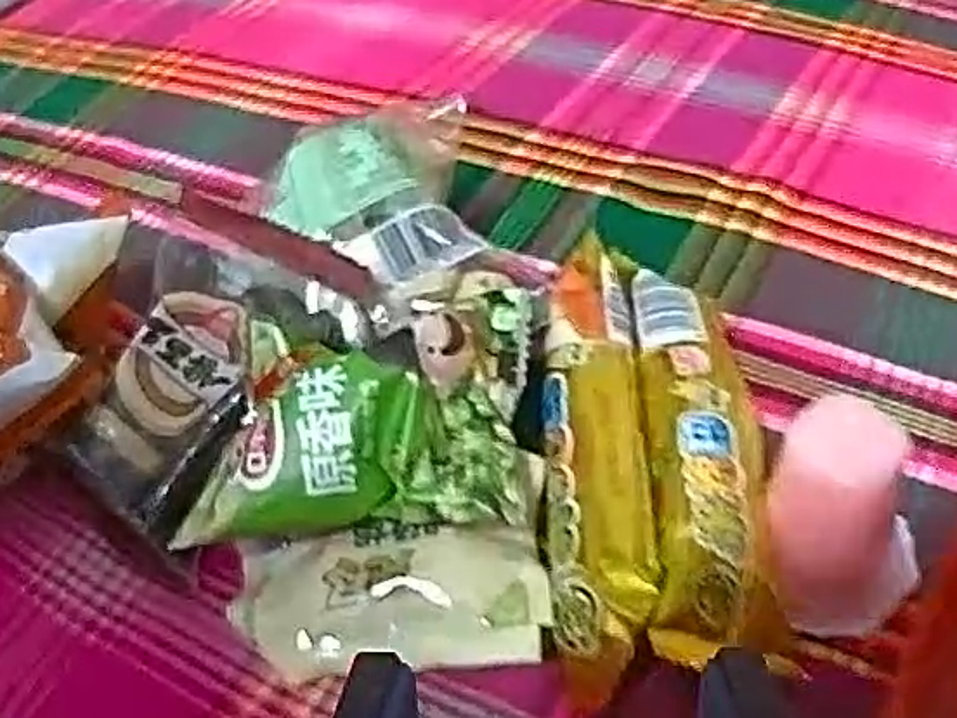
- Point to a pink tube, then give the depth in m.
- (x=841, y=489), 0.216 m
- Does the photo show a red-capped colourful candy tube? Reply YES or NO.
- NO
